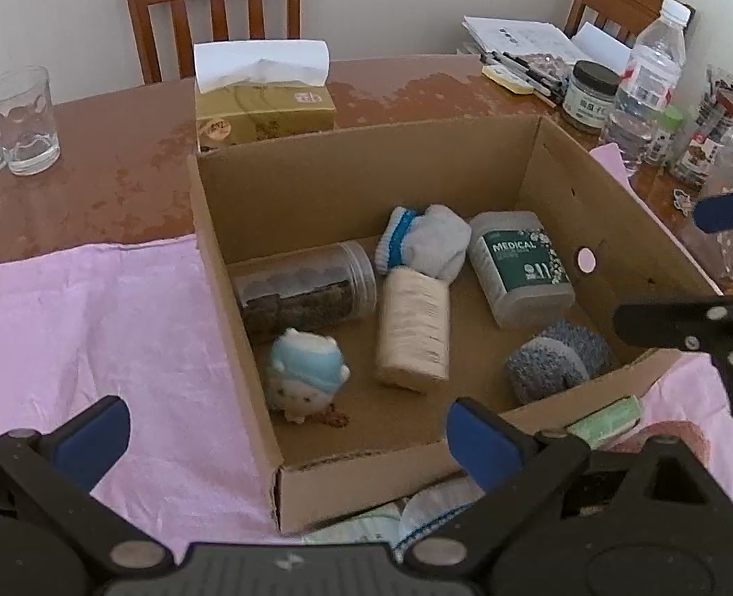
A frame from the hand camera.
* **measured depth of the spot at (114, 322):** 33.0 centimetres.
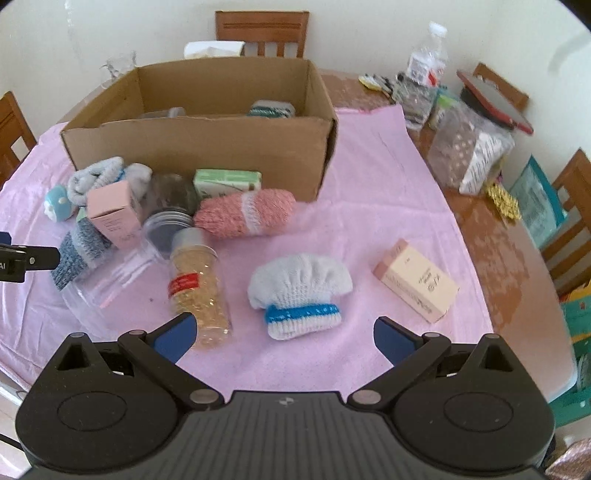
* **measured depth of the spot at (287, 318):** 19.0 centimetres.
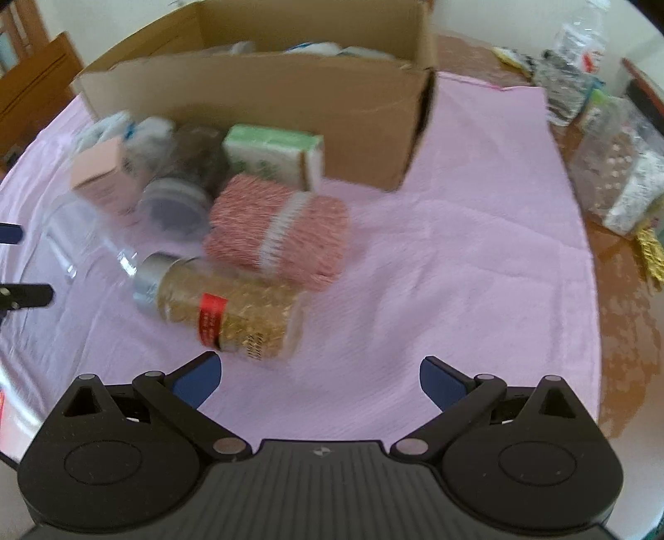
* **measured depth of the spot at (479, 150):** 24.5 centimetres.
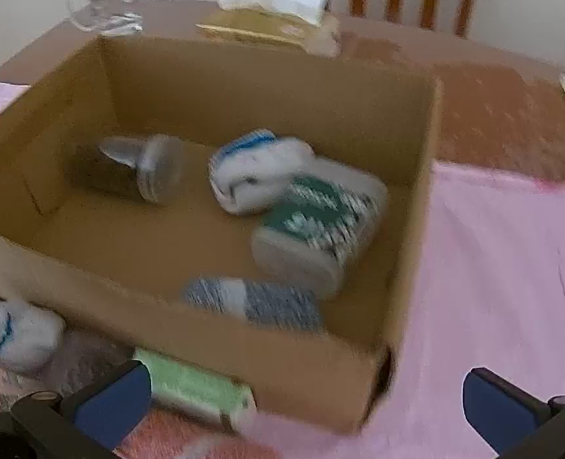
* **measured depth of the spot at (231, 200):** 35.3 centimetres.
